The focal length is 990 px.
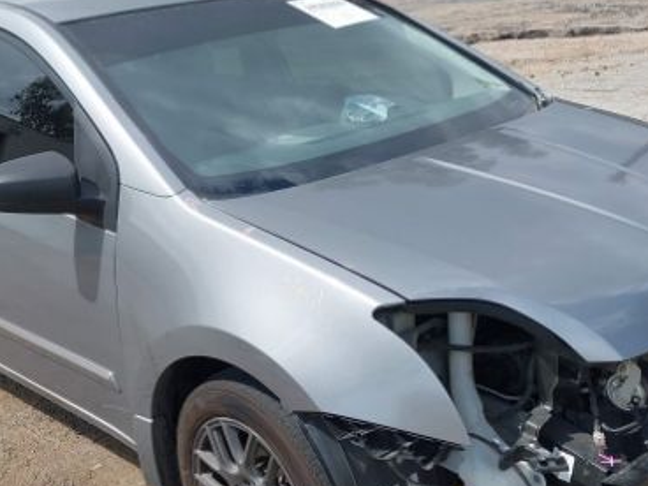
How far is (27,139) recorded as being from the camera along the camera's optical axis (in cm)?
348

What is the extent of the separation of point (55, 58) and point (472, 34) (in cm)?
1053

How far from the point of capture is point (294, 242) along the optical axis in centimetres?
271

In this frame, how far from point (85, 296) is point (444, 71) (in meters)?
1.71

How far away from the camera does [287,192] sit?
300 cm

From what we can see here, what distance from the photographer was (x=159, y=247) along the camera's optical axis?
9.64ft

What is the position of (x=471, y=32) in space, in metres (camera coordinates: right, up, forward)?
(1.96, 2.80, 13.43)

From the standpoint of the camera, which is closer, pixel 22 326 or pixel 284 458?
pixel 284 458

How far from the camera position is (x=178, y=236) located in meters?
2.89

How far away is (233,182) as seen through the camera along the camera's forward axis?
3.03 metres

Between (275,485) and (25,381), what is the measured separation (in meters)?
1.47

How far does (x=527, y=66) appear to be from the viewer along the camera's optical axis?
1080 cm

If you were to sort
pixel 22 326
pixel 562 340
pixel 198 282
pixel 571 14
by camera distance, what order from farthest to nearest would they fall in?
pixel 571 14 > pixel 22 326 > pixel 198 282 > pixel 562 340

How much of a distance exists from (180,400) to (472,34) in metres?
10.9

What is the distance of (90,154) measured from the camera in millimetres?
3182

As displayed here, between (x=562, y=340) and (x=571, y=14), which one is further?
(x=571, y=14)

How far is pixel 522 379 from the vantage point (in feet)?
8.81

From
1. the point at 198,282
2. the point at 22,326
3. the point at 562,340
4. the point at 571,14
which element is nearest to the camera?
the point at 562,340

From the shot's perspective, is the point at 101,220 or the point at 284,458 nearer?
the point at 284,458

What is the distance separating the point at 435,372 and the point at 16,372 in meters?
1.94

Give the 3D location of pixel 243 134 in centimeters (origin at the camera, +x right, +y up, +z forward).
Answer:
(-26, 35, 326)

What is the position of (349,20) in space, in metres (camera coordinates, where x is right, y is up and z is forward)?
(0.10, 0.89, 4.02)

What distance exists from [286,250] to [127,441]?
109cm
